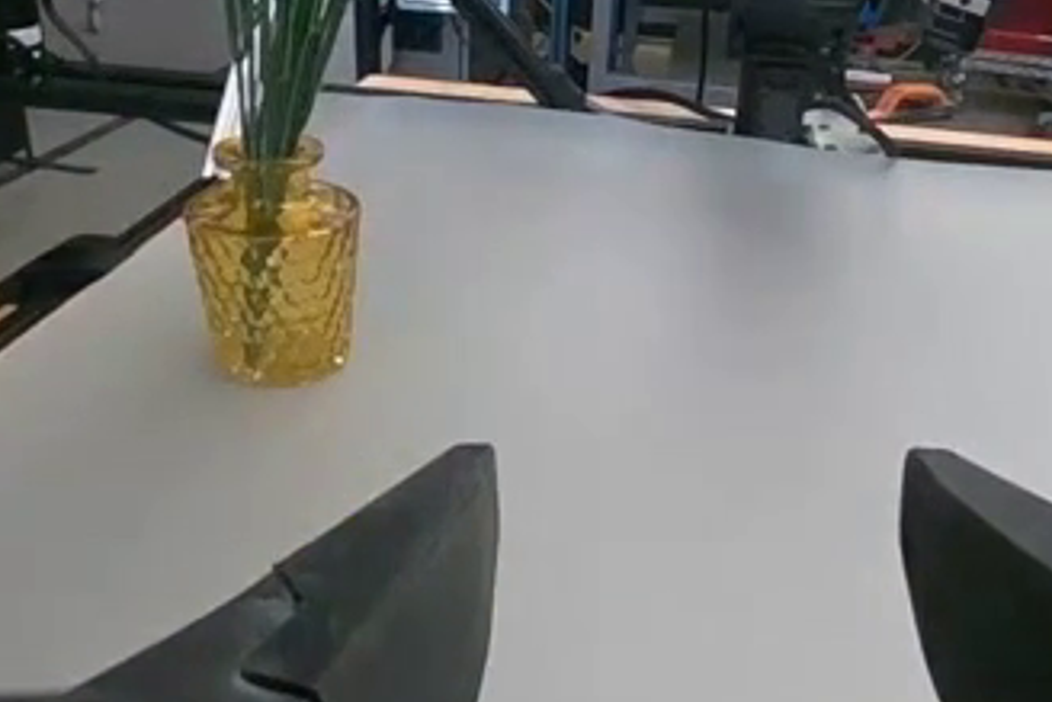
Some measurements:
How broad is the yellow vase at (267, 219)?
Answer: ~6.6cm
Longest side of the yellow vase at (267, 219) — how long?
Answer: ~9.8cm
Depth to the yellow vase at (267, 219), please.
Answer: ~43.3cm
